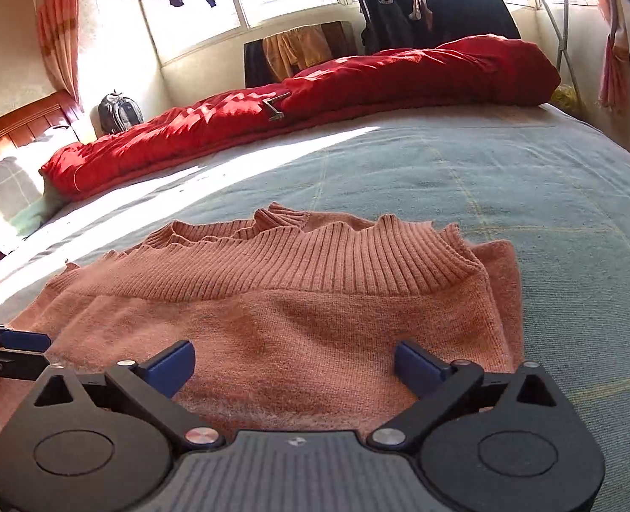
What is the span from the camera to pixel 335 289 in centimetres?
17.8

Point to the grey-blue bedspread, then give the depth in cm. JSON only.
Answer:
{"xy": [520, 184], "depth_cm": 28.9}

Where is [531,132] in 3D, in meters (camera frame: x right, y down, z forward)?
(0.383, -0.221, 0.432)

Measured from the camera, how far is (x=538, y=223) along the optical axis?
0.741 ft

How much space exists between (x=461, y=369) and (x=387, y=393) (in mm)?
48

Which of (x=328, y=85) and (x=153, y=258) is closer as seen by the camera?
(x=153, y=258)

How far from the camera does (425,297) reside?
0.163 m

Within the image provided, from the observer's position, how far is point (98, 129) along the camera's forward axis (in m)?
1.469

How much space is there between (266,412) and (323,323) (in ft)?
0.182

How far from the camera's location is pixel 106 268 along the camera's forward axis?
0.968 feet

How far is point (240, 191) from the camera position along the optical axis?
17.54 inches

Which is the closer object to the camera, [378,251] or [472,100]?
[378,251]

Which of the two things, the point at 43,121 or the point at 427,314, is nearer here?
the point at 427,314

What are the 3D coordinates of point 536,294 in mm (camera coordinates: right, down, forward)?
(145, 23, 169)

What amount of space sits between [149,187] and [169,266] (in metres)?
0.516

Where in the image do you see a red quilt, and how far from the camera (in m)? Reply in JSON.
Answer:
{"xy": [350, 86], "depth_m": 0.666}

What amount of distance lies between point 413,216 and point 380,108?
516 millimetres

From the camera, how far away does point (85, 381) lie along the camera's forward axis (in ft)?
0.230

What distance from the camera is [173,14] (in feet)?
6.026
